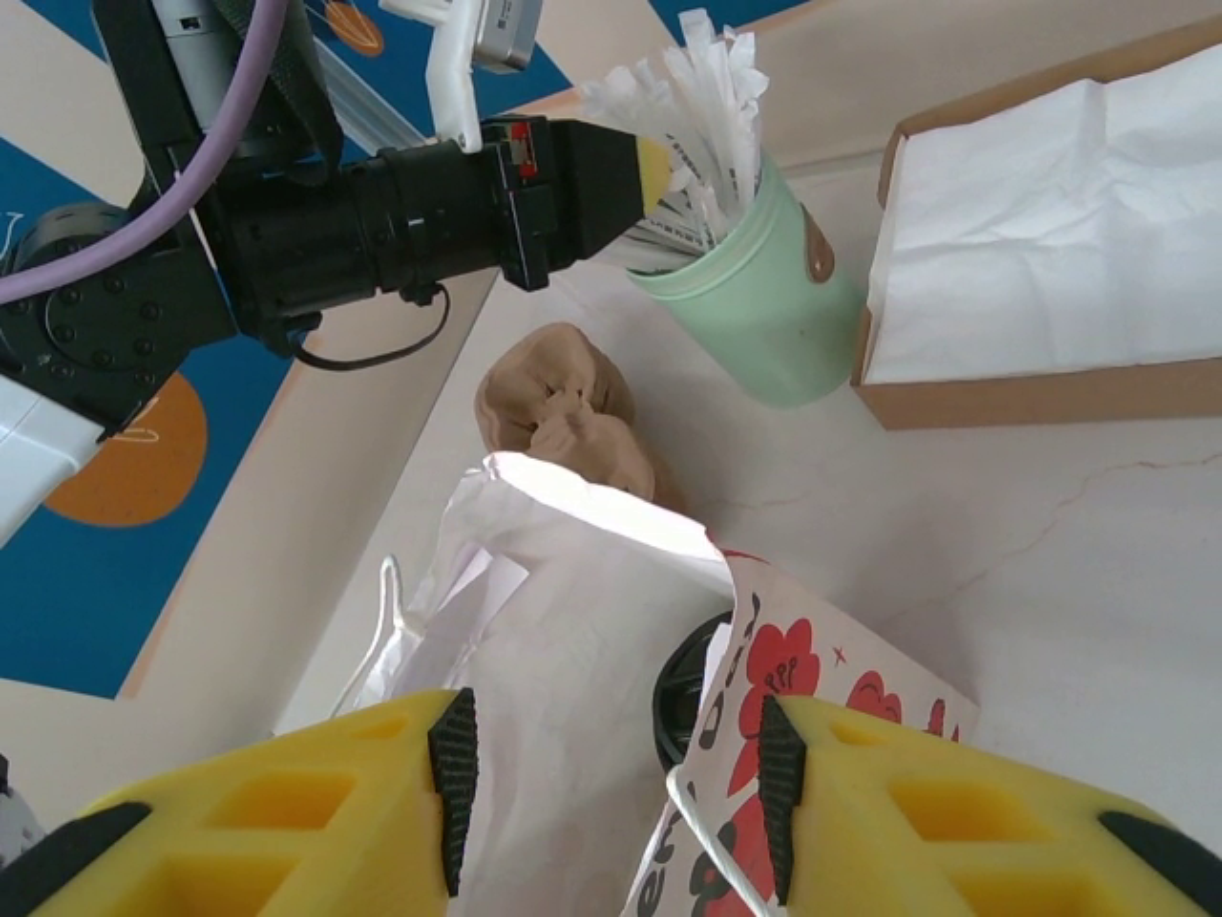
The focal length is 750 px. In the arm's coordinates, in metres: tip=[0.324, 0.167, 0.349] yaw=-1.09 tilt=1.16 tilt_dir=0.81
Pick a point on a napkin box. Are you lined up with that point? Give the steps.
Napkin box: pixel (1159, 390)
Where the gripper would land if lowered straight down: (1082, 888)
Gap right in the picture ≈ 0.101 m
Gap up in the picture ≈ 0.202 m
Picture right, in the arm's axes = (cos(yaw), sin(yaw)) = (cos(-1.09), sin(-1.09)) = (0.462, -0.887)
Picture up, in the arm's axes = (-sin(yaw), cos(yaw)) = (0.887, 0.462)
Move = gap right × picture right + gap up × picture up = 0.101 × (0.462, -0.887) + 0.202 × (0.887, 0.462) = (0.226, 0.004) m
New position = tip + move = (0.324, 0.167) + (0.226, 0.004) = (0.550, 0.171) m
Length of the move = √(0.226² + 0.004²) = 0.226 m
Lined up (within 0.02 m)? 0.226 ≥ 0.02, so no
